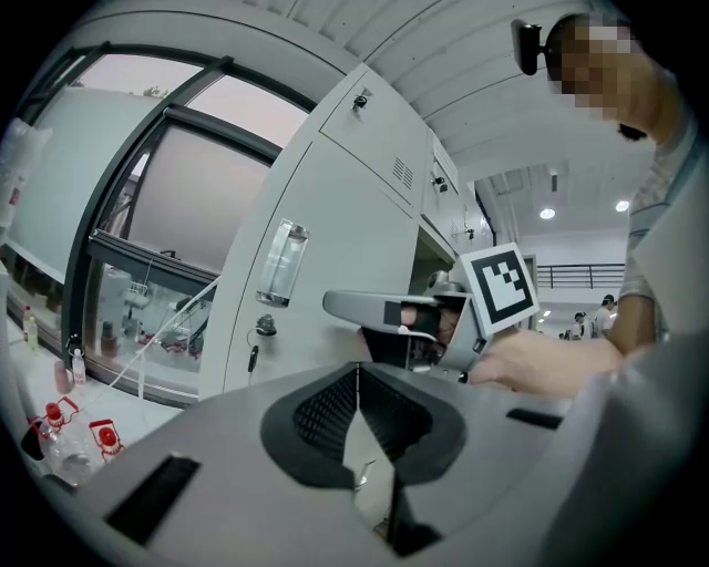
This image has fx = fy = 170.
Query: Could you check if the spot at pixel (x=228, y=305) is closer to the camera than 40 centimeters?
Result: Yep
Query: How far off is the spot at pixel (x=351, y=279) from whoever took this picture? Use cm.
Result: ~26.5 centimeters
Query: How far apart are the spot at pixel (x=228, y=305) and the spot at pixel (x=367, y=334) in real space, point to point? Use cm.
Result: ~16.3 centimeters
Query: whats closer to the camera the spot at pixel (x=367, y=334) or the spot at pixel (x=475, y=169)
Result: The spot at pixel (x=367, y=334)
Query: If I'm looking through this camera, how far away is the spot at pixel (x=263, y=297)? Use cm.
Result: ~18.5 centimeters
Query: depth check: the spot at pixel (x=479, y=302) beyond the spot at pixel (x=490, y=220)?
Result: Nope
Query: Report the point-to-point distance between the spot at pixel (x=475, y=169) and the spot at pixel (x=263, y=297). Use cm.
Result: ~195.8 centimeters
